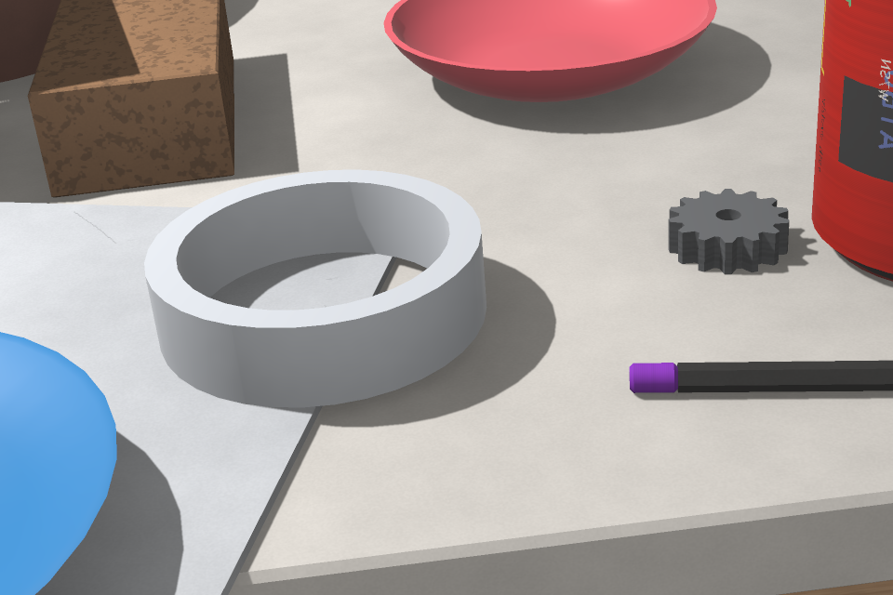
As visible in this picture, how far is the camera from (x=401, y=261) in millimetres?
433

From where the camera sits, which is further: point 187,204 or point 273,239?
point 187,204

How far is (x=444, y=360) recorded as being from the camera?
1.224 feet

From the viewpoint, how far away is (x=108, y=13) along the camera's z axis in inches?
21.41

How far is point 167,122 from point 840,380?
250mm

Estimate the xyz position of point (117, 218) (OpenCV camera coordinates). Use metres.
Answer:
(-0.109, -0.026, 0.468)

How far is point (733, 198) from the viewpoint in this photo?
0.430m

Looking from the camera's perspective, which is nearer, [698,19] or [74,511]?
[74,511]

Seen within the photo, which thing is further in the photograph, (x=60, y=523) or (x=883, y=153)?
(x=883, y=153)

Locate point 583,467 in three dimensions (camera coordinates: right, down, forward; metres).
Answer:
(0.033, 0.041, 0.336)

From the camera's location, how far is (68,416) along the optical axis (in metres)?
0.334

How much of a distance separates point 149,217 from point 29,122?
0.121 m

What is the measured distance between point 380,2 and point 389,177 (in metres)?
0.256

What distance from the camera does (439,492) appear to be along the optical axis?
33.2cm

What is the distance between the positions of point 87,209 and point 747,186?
22.1 centimetres

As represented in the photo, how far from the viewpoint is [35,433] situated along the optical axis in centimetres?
33.6

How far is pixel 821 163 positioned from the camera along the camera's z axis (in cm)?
40.6
